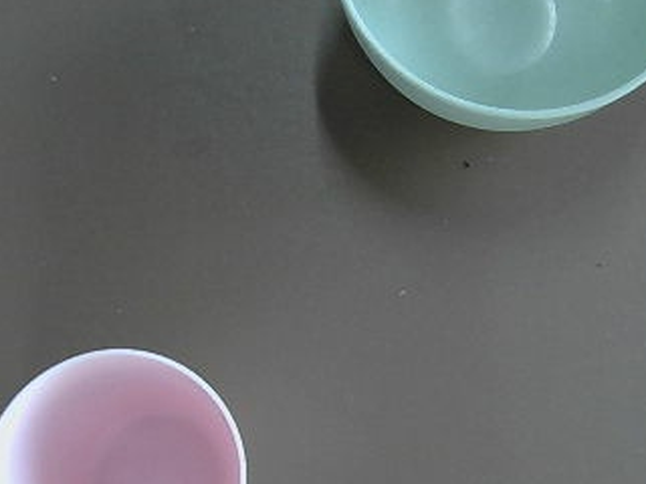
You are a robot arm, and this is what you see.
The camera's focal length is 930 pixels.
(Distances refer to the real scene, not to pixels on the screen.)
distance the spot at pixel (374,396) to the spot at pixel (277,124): 12 cm
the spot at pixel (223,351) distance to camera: 36 cm
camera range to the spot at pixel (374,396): 35 cm
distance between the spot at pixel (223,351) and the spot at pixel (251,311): 2 cm
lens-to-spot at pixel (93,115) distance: 38 cm
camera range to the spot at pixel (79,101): 38 cm
